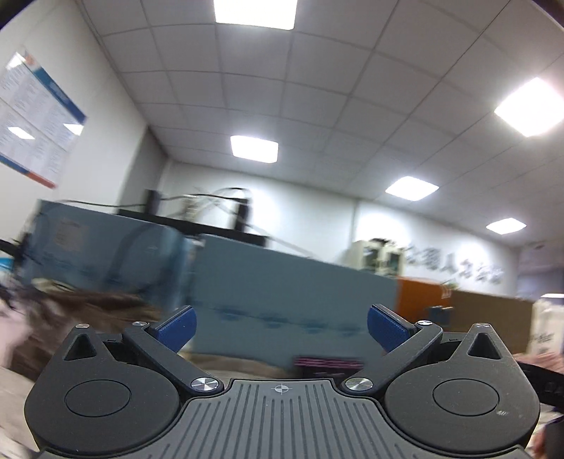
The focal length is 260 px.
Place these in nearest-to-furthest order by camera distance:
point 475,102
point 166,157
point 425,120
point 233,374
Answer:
1. point 233,374
2. point 475,102
3. point 425,120
4. point 166,157

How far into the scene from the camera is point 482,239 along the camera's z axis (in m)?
4.206

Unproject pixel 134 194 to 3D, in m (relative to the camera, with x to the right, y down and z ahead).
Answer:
(-2.087, -0.679, 3.232)

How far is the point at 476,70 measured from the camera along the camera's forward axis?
48.50 inches

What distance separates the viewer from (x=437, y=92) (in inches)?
64.89

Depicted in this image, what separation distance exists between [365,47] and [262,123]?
1583 mm

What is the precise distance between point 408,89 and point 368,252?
8.272 ft

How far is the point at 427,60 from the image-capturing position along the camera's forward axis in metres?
1.380

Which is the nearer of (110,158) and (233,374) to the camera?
(233,374)

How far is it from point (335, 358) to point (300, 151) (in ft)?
10.180

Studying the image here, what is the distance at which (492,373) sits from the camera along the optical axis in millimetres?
51

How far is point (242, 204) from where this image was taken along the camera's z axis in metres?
0.575

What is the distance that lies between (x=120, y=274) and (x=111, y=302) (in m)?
0.083

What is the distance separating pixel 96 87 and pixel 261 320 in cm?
280.7

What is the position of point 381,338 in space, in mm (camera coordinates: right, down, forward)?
(48, 46, 116)

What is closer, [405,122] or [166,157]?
[405,122]

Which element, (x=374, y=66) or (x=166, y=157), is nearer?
(x=374, y=66)

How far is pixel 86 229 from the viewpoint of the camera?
1.510 feet

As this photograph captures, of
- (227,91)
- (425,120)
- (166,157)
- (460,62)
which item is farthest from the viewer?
(166,157)

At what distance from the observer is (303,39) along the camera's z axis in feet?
5.053

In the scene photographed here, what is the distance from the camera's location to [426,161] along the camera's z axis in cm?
267.8

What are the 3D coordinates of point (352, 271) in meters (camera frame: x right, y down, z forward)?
(0.147, 0.061, 0.545)

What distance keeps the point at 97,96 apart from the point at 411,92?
2.983 metres
